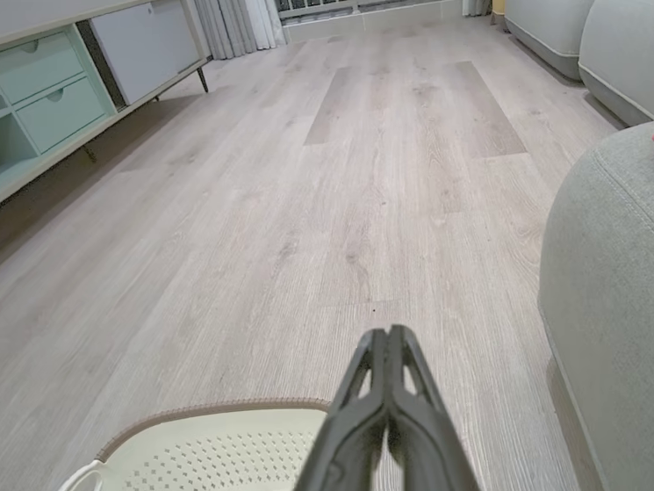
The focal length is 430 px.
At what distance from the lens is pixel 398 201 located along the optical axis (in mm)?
1176

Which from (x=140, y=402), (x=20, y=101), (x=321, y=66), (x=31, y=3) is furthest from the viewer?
(x=321, y=66)

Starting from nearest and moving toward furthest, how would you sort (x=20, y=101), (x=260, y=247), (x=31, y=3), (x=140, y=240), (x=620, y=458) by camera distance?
(x=620, y=458)
(x=260, y=247)
(x=140, y=240)
(x=20, y=101)
(x=31, y=3)

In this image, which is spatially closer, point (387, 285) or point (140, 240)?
point (387, 285)

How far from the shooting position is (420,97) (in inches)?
75.57

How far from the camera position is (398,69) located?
241.4 cm

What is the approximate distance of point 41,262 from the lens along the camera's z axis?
53.18 inches

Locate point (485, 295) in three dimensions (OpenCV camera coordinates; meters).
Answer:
(0.299, 0.095, 0.792)

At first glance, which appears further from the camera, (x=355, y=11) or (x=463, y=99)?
(x=355, y=11)

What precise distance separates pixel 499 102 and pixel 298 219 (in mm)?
1002

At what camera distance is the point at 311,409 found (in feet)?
1.631

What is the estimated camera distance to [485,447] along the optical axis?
547 millimetres

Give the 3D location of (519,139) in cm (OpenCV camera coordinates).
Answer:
(61.1, -33.8, 134.7)

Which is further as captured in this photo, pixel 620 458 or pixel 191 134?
pixel 191 134

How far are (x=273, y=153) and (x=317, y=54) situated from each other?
1.812 m

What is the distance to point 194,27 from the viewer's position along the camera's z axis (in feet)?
8.527

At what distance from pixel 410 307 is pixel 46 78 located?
1.482 meters

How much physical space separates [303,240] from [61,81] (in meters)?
1.149

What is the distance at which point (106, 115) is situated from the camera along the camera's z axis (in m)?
1.873

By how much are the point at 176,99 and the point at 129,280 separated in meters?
2.019

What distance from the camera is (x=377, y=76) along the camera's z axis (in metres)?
2.365

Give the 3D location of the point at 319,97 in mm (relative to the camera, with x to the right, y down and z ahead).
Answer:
(-32, -730, 2249)

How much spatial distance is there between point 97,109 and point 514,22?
6.683ft
